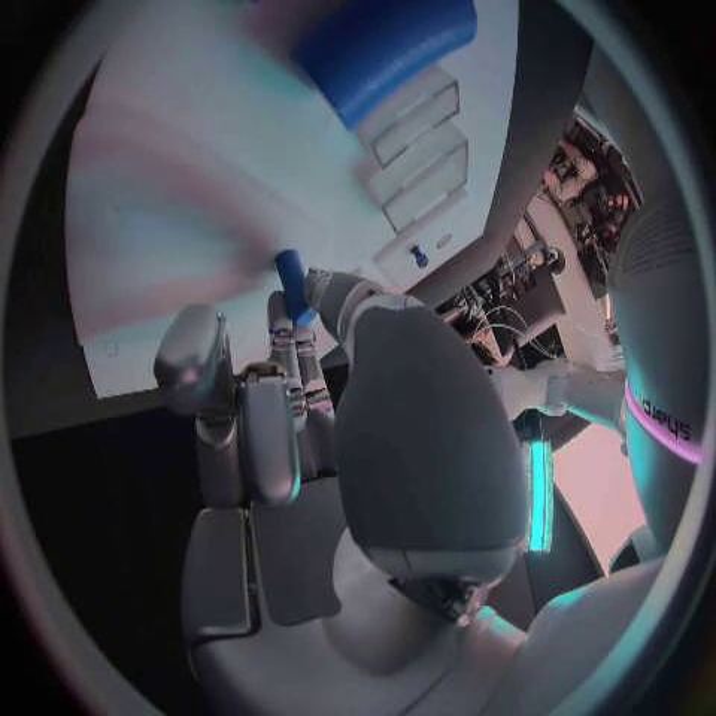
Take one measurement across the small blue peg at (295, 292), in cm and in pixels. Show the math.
Physical size ≈ 4.3 cm
Edge pixels: (284, 251), (304, 324)
Size in the image = √((304 - 284)² + (324 - 251)²) = 76 px
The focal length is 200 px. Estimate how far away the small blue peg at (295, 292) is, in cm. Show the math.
Depth = focal length × physical size / size in the image = 200 × 4.3 / 76 = 11.3 cm
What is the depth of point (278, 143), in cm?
6.8
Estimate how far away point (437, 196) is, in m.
0.127
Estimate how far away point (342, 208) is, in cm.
12.3
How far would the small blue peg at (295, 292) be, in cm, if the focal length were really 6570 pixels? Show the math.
Depth = focal length × physical size / size in the image = 6570 × 4.3 / 76 = 371.7 cm
